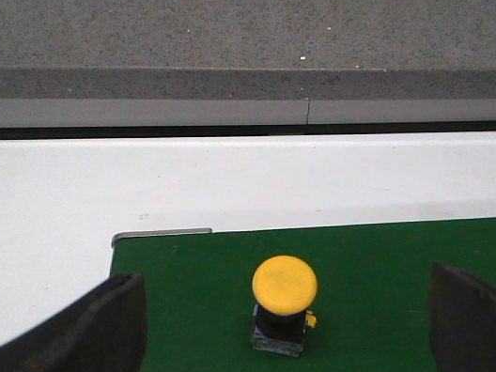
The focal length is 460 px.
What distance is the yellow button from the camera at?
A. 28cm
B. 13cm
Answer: A
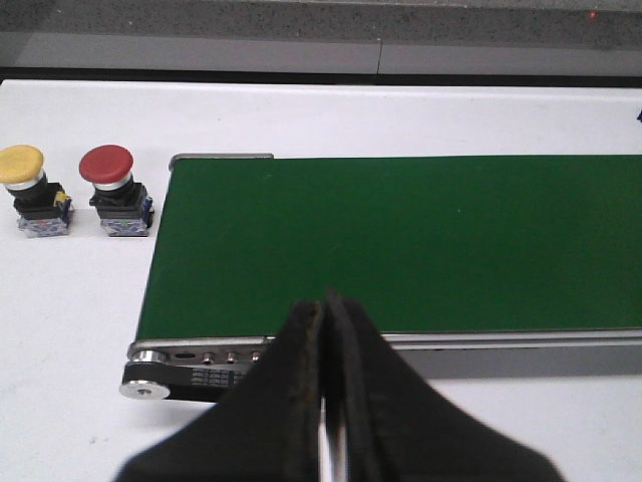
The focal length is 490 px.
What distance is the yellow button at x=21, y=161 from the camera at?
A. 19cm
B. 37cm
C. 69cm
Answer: B
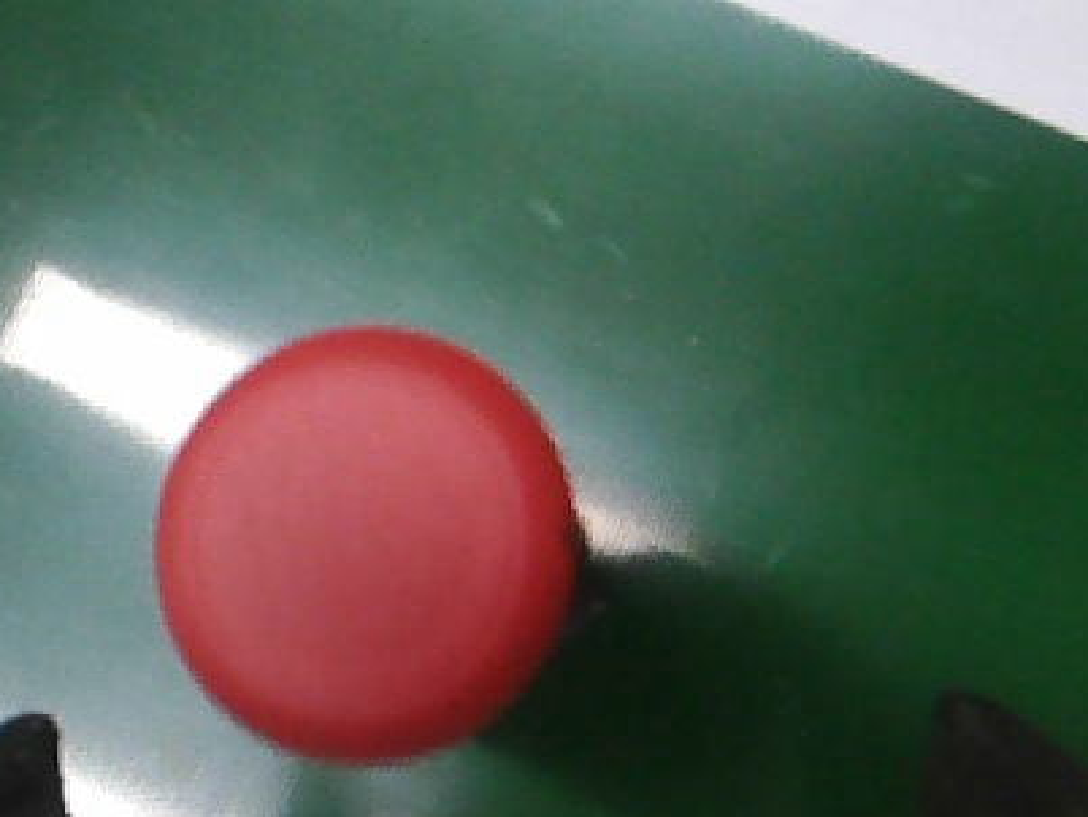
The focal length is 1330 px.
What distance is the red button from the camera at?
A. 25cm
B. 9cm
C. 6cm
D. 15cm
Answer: B
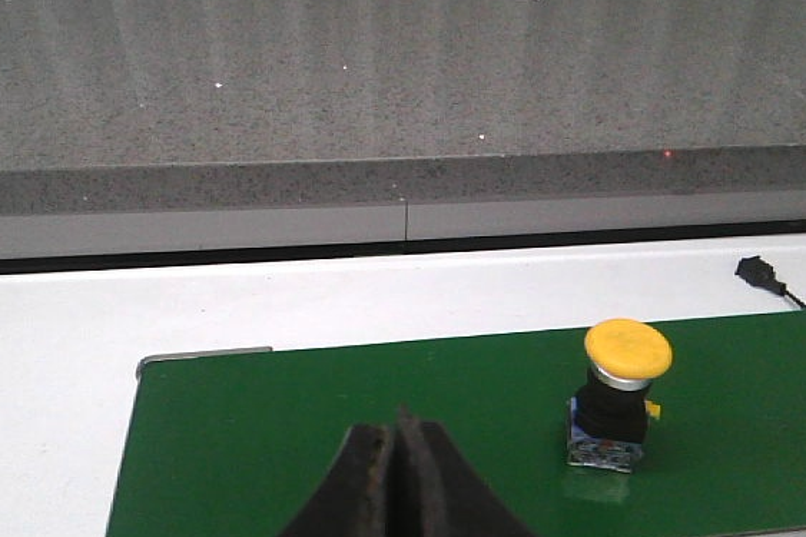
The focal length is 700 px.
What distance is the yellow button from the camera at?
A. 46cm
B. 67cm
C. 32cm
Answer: C
